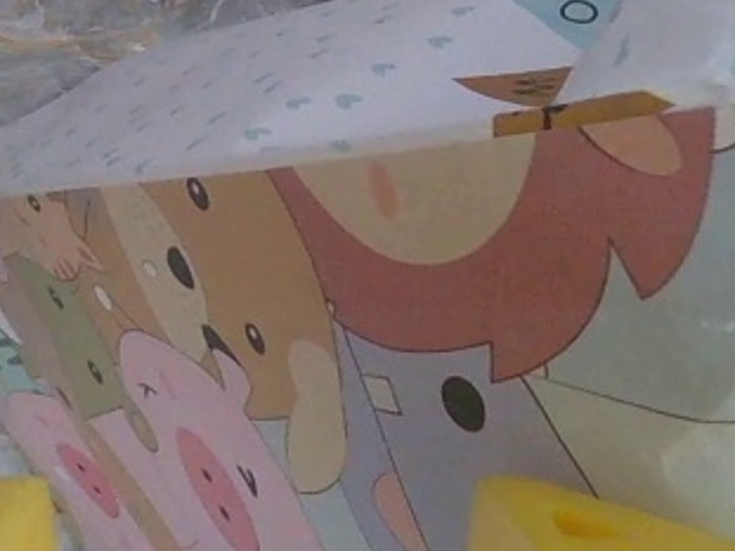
(1) How long would a straight line from the point at <542, 173> to the point at <731, 502> be? Answer in inches.
Solution: 1.3 in
(2) Order the point at <55, 41> and the point at <490, 426> by distance to the camera: which is closest?
Solution: the point at <490, 426>
(3) Depth reading at the point at <542, 173>? Answer in inches.
Solution: It's 3.4 in away.
(4) From where this photo was taken, how far away is the point at <688, 161>? Answer in inches.
Solution: 3.0 in.
(5) Report the depth value at the point at <731, 502>. Answer in inches.
Solution: Maybe 3.4 in.
(6) Which of these is closer to the viewer: the point at <618, 247> or the point at <376, 351>?
Solution: It looks like the point at <618, 247> is nearer.
